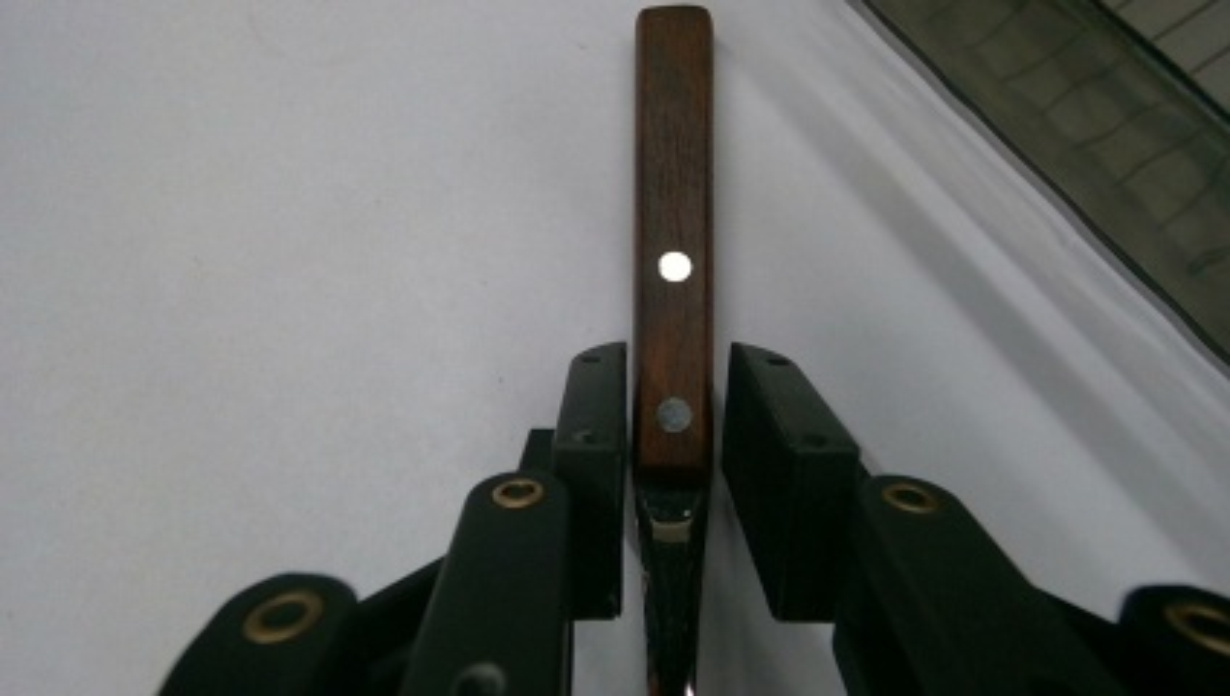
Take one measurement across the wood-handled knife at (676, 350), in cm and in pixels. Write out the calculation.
Physical size ≈ 1.1 cm
Edge pixels: (633, 350), (712, 350)
Size in pixels = 712 − 633 = 79 px
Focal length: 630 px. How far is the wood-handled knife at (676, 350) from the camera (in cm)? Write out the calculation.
Depth = focal length × physical size / size in pixels = 630 × 1.1 / 79 = 8.8 cm
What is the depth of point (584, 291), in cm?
12.1
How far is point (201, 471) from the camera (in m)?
0.11
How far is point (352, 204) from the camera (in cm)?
12.8
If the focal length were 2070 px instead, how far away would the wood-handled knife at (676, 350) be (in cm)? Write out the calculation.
Depth = focal length × physical size / size in pixels = 2070 × 1.1 / 79 = 28.8 cm
